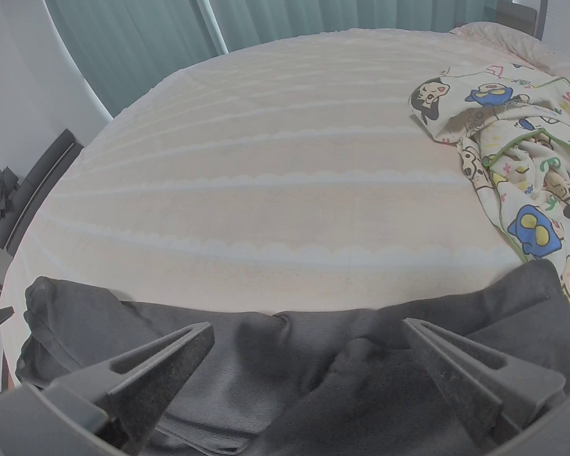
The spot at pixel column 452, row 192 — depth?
13.8 centimeters
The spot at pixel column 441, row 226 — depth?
12.8 centimeters
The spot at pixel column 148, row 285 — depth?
17.0 centimeters
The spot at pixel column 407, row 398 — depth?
7.7 centimeters
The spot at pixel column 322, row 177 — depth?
18.3 centimeters
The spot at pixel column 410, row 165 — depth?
16.4 centimeters
